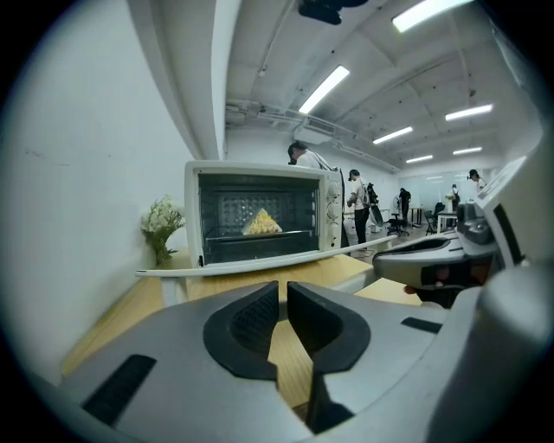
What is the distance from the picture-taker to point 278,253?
35.6 cm

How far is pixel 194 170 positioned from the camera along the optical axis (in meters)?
0.239

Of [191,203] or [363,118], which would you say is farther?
[363,118]

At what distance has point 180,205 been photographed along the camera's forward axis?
1.174 ft

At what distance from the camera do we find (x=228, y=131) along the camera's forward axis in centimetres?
277.5

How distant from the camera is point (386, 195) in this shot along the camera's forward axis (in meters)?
4.731

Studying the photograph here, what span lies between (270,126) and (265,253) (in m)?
3.768

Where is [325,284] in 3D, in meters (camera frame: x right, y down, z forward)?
(0.100, 0.142, 0.261)

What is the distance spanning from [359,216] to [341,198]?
2.359 m

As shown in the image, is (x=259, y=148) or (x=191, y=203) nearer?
(x=191, y=203)

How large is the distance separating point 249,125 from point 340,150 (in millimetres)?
2988

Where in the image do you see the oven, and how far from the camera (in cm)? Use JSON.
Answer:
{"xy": [260, 212], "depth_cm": 33.9}

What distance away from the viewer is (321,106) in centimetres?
251.8

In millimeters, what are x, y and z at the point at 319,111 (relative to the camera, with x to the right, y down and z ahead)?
(1036, -2778, 2685)

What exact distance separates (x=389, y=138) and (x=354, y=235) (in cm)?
301.1

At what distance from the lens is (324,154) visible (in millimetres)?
3686

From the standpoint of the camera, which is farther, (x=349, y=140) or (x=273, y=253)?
(x=349, y=140)

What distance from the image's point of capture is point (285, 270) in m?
0.335
